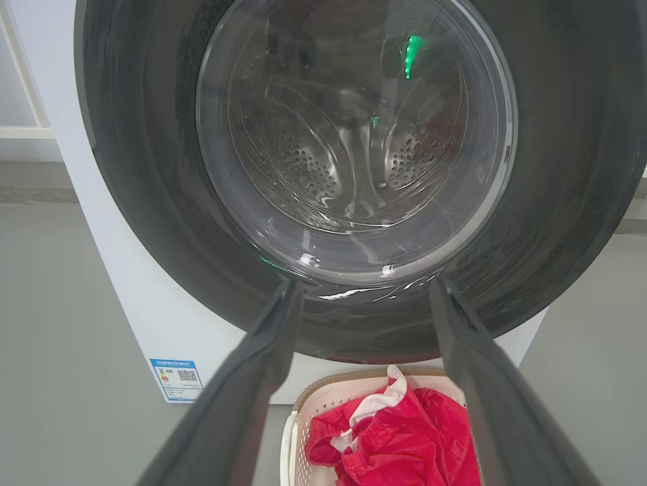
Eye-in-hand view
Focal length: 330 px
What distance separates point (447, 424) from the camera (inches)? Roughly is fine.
roughly 18 inches

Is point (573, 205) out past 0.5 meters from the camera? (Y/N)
N

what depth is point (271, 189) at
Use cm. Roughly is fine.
roughly 41 centimeters

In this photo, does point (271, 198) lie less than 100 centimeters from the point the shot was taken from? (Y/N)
Y

